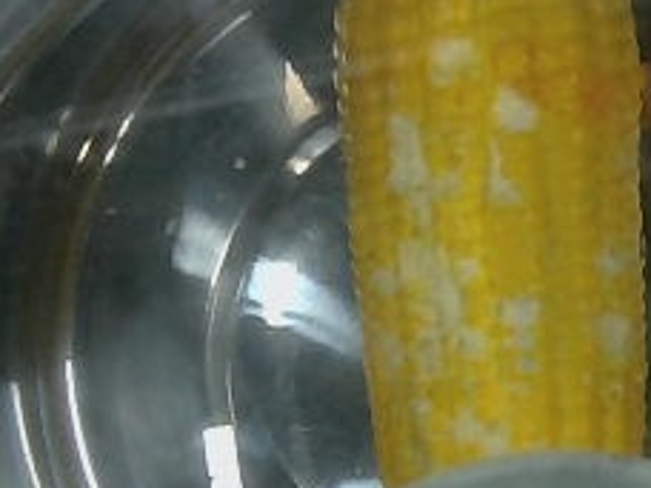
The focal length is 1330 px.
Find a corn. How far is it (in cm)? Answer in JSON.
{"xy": [489, 95], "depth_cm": 20.1}
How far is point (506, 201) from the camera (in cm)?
20.7
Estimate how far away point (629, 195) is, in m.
0.219
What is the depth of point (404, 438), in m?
0.229
